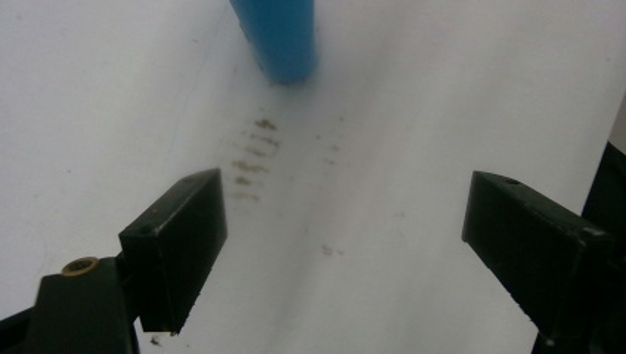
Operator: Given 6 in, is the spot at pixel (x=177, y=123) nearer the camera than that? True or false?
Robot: False
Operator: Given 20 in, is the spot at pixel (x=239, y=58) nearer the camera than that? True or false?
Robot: True
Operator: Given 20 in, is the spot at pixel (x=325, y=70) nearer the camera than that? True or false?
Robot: True
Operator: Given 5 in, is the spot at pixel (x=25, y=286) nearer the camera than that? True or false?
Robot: False
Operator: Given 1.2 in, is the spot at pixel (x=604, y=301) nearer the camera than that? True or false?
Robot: False
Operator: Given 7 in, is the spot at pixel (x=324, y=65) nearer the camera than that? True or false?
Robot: False
